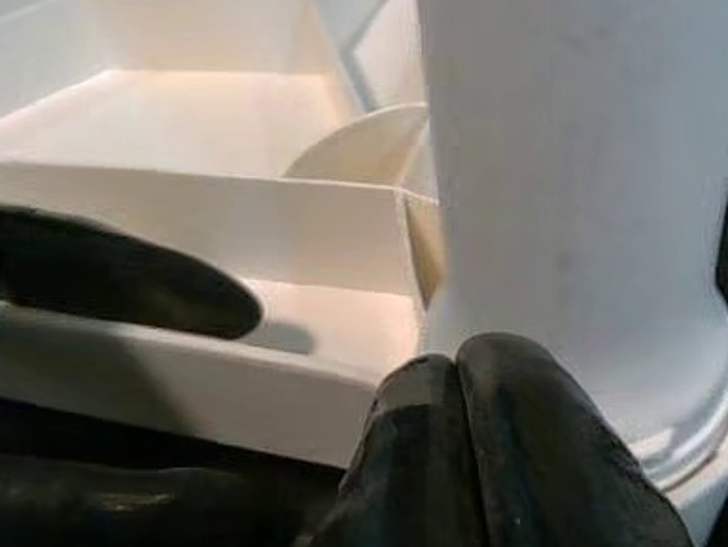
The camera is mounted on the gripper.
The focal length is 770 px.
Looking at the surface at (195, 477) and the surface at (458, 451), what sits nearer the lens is the surface at (458, 451).
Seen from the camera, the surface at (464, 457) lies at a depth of 7.0 centimetres.
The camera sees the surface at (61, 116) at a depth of 27.6 centimetres.
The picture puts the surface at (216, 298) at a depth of 15.6 centimetres.
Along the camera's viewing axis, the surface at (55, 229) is 15.6 centimetres out.
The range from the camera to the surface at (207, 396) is 15.9 centimetres.
